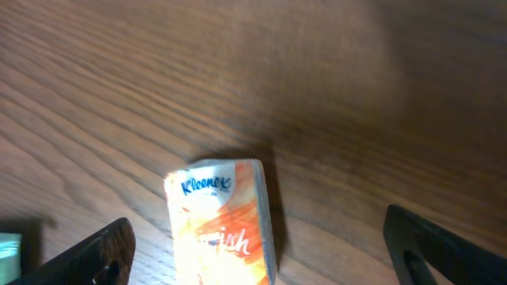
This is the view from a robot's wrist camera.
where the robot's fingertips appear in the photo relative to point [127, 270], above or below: above
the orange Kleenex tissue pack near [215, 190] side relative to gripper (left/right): left
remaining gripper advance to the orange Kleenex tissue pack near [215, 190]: 4 cm
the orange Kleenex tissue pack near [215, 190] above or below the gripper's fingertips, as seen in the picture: above
